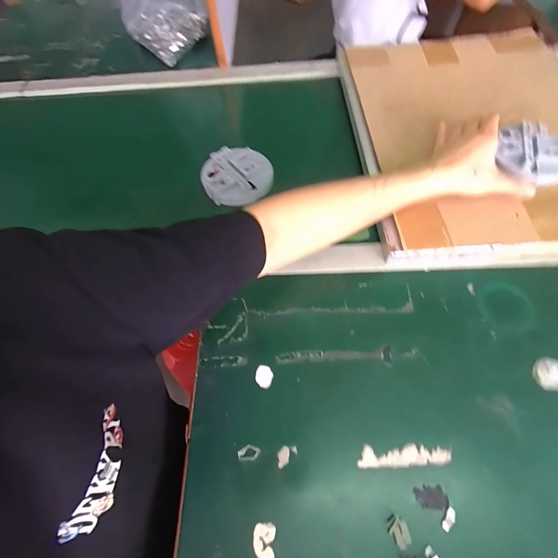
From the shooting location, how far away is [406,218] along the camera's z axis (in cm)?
38.6

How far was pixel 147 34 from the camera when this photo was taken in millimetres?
599

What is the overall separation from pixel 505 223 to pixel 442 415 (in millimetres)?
250

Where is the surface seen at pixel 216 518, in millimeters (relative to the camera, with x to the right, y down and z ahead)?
(-53, 206, 250)

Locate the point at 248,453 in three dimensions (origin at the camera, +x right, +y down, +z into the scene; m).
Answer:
(-0.028, 0.163, 0.273)

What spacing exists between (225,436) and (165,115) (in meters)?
0.662

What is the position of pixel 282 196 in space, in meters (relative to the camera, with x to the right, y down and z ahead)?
(0.004, -0.078, 0.291)

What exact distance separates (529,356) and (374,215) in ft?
0.703

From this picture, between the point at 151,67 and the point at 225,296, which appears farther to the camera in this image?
the point at 151,67

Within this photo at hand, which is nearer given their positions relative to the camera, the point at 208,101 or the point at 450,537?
the point at 450,537

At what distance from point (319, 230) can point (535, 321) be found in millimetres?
252

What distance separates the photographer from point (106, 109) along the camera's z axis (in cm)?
63.7

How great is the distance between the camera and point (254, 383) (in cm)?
30.6

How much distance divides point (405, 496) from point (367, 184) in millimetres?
295

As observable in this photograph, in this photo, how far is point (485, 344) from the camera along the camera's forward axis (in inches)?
12.34

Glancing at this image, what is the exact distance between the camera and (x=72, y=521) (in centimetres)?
18.4

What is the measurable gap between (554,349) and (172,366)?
23.73 inches

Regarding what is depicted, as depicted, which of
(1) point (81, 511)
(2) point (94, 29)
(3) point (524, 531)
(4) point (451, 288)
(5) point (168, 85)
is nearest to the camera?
(1) point (81, 511)

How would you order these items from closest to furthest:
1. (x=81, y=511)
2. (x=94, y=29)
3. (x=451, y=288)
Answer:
(x=81, y=511) → (x=451, y=288) → (x=94, y=29)

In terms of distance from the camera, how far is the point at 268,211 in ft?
0.928

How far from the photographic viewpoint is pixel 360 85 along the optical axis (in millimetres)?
523

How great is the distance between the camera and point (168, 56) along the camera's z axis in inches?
24.26
